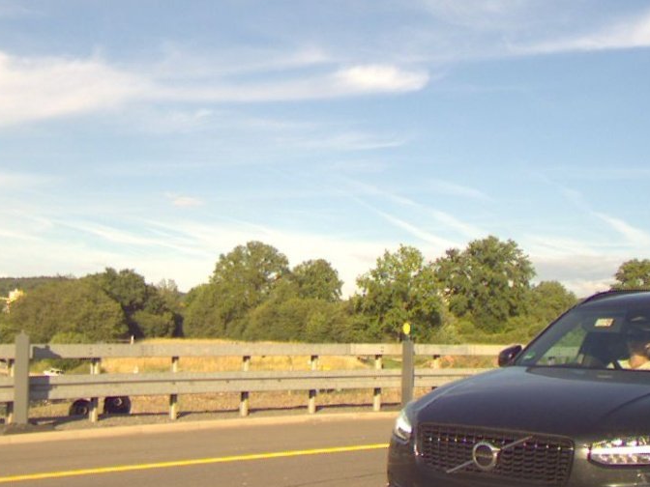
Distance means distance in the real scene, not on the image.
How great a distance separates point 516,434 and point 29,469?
5.40 m

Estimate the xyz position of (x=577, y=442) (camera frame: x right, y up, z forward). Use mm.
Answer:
(1293, -1001, 5188)

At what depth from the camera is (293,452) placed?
10834 millimetres

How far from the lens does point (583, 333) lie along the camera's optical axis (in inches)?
281

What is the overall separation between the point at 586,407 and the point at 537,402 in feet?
0.93

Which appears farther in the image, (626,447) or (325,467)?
(325,467)

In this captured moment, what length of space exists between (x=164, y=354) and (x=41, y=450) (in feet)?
11.7

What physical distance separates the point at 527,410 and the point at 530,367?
1056mm

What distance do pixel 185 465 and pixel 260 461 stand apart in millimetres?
919

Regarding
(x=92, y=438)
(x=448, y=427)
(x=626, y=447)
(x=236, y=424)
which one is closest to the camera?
(x=626, y=447)

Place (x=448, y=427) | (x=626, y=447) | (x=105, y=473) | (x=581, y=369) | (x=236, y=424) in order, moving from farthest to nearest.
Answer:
(x=236, y=424) → (x=105, y=473) → (x=581, y=369) → (x=448, y=427) → (x=626, y=447)

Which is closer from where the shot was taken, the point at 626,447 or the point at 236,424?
the point at 626,447

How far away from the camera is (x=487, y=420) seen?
5.56m

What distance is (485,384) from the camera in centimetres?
606

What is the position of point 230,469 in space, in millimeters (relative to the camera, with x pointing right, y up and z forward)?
(-940, -2153, 9376)

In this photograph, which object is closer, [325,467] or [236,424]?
[325,467]

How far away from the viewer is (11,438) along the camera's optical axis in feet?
36.1

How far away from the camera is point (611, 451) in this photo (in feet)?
16.9

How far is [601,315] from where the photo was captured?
714 centimetres

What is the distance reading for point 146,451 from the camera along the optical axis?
1057 cm

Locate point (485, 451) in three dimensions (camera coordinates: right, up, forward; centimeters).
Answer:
(89, -115, 561)

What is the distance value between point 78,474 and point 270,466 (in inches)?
80.4

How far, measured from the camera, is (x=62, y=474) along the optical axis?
8679 mm
